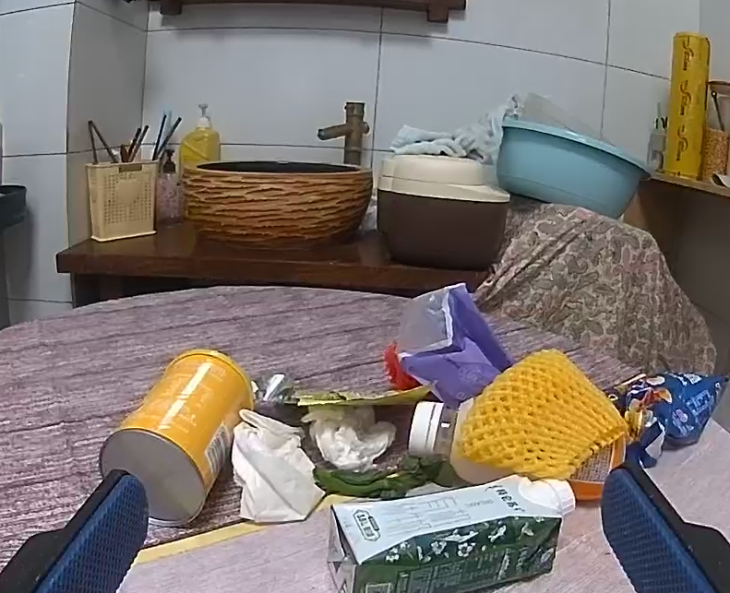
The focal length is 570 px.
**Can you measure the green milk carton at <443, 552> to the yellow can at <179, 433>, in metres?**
~0.152 metres

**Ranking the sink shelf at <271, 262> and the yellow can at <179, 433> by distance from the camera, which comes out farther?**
the sink shelf

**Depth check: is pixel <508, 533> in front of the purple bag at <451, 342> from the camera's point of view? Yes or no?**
yes

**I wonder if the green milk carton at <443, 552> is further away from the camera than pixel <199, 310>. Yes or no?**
no

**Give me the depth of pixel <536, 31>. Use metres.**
~1.267 metres

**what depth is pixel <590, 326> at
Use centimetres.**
~97.3 centimetres

